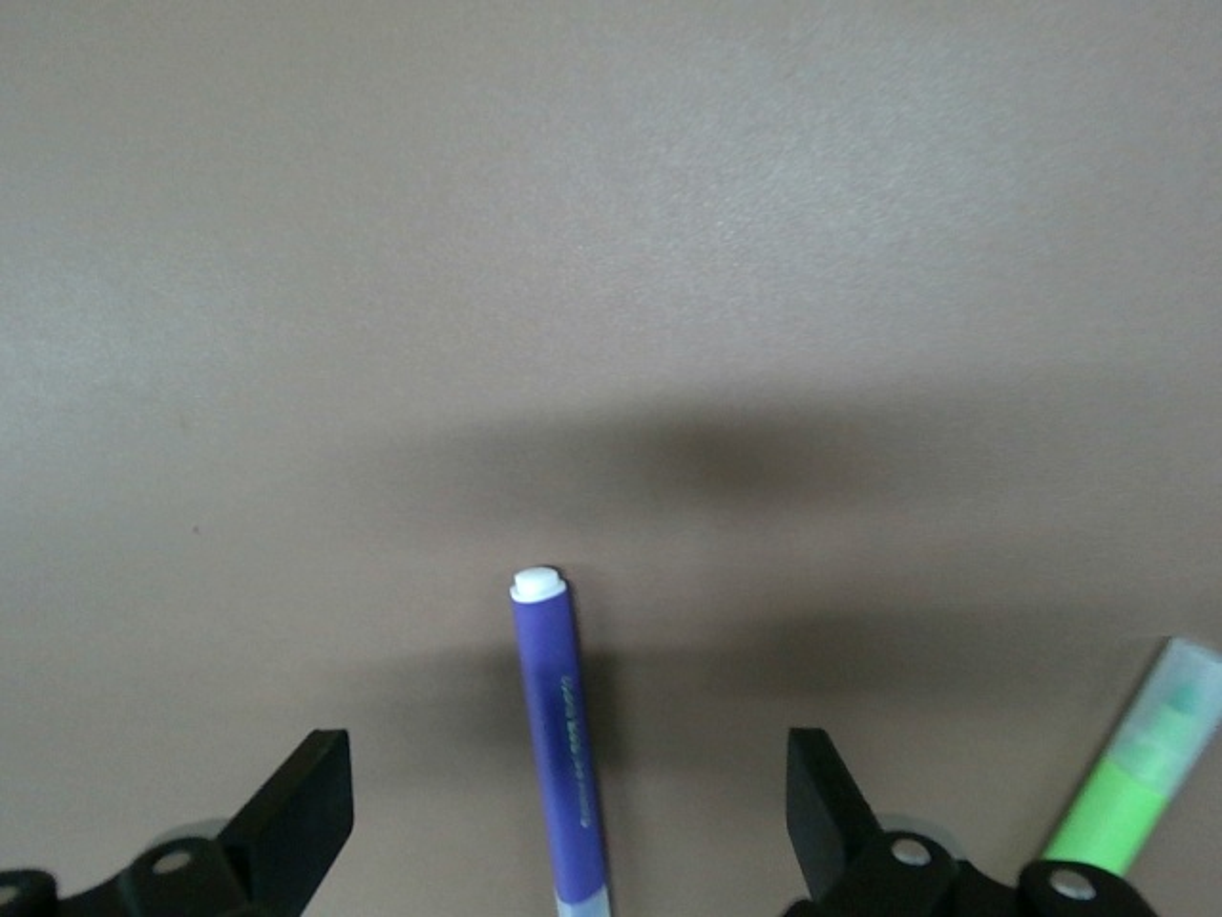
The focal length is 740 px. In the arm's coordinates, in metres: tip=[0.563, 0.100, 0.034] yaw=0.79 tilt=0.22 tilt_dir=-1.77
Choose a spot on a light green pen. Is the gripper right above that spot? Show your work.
Light green pen: at (1159, 740)
Spot straight below the gripper: (607, 661)
Offset right in the picture ≈ 0.136 m
Offset up in the picture ≈ -0.010 m
Picture right, in the arm's axes = (cos(yaw), sin(yaw)) = (cos(0.79), sin(0.79)) = (0.704, 0.710)
Picture up, in the arm's axes = (-sin(yaw), cos(yaw)) = (-0.710, 0.704)
Move = offset right × picture right + offset up × picture up = 0.136 × (0.704, 0.710) + (-0.010) × (-0.710, 0.704) = (0.103, 0.090) m
New position = tip + move = (0.563, 0.100) + (0.103, 0.090) = (0.666, 0.190) m
Length of the move = √(0.103² + 0.090²) = 0.137 m
Lined up (within 0.02 m)? 0.137 ≥ 0.02, so no
